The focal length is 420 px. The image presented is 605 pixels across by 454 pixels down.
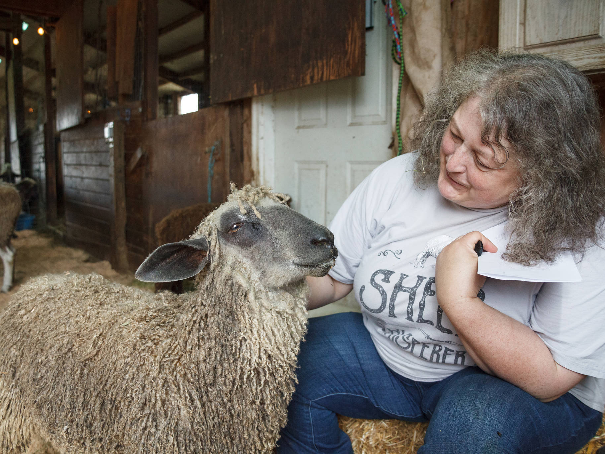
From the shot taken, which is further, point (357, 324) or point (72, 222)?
point (72, 222)

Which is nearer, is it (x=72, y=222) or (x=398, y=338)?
(x=398, y=338)

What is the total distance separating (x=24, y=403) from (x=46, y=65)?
28.9ft

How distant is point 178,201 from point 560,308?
14.0 ft

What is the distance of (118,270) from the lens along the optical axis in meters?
6.01

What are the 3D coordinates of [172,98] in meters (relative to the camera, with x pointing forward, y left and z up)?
(9.48, 2.91, 2.87)

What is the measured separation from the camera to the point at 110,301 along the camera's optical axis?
1.75 m

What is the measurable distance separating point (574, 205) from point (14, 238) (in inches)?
302

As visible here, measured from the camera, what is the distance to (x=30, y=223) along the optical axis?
30.4ft

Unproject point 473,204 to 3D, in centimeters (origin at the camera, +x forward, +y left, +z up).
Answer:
(143, -57, 8)

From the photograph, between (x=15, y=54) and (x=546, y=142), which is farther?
(x=15, y=54)

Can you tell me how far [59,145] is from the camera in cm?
1118

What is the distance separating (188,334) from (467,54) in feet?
5.09

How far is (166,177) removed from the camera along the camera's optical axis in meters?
5.12

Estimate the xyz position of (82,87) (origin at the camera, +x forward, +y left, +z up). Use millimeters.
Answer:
(6384, 3325, 2108)

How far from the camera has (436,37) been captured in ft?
7.67

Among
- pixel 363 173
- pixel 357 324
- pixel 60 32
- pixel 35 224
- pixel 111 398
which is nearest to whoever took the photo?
pixel 111 398

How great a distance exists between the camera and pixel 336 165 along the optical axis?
3490 mm

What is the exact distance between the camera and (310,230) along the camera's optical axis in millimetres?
1367

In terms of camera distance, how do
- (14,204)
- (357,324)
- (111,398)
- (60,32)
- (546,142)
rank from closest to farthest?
(546,142), (111,398), (357,324), (14,204), (60,32)

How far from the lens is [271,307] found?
1.41 m

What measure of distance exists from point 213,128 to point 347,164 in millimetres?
1572

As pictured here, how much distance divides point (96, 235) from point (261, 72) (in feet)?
15.8
